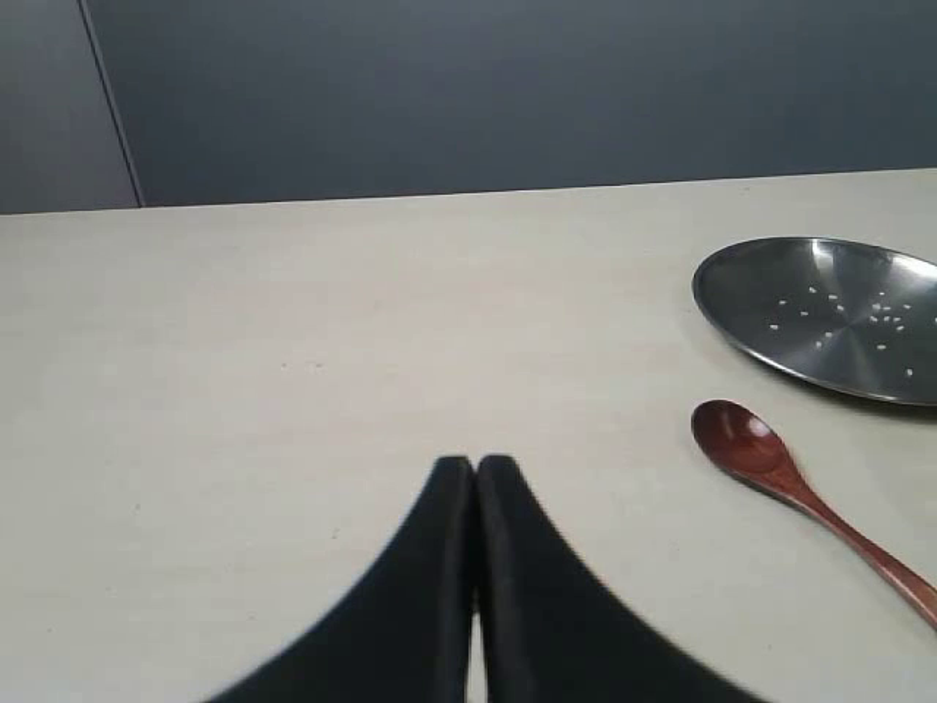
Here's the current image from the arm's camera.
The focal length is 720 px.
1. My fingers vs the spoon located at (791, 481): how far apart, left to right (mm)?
Right: 156 mm
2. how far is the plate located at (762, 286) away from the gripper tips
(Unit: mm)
449 mm
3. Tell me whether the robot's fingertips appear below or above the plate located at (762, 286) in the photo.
Below
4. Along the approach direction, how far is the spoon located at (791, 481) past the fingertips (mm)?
201 mm
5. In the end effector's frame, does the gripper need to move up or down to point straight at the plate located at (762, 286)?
Down
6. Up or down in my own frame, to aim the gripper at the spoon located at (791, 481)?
Down
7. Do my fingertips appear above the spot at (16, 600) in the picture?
Yes
